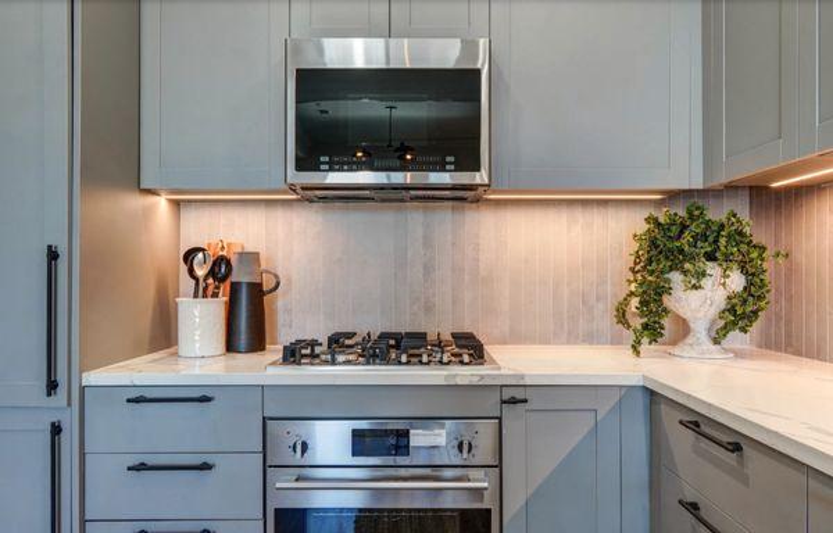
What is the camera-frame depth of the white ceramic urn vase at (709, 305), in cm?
176.4
